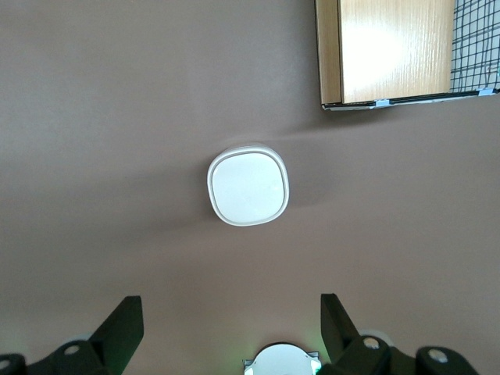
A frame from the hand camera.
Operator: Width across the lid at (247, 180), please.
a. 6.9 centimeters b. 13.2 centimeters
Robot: b.
